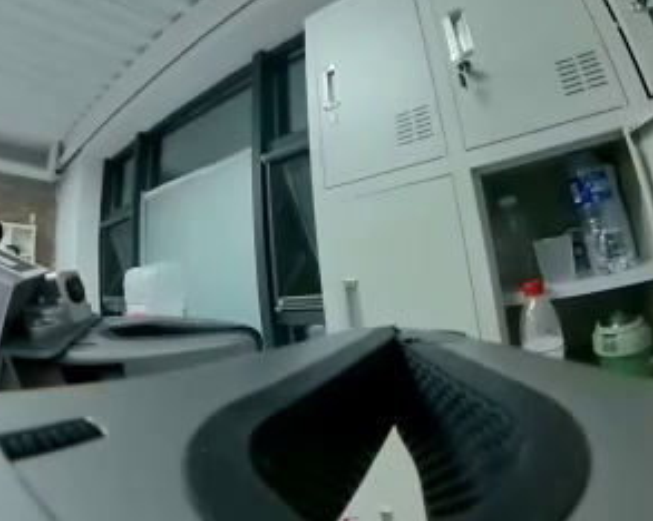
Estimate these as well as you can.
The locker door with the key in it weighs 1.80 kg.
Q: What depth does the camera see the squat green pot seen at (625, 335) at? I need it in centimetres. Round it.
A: 37 cm
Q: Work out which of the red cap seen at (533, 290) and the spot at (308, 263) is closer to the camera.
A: The red cap seen at (533, 290)
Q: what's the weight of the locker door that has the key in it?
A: The locker door with the key weighs 1.80 kg.
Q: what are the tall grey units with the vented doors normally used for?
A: storing belongings
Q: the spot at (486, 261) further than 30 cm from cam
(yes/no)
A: Yes
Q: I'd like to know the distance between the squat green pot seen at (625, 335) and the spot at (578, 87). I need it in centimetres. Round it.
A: 37 cm
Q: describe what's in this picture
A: A low, wide-angle view over a grey and black plastic surface with a dark recess, looking up at pale metal lockers with bottles in an open compartment and dark-framed windows to the left.
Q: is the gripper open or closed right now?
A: can't tell from this view
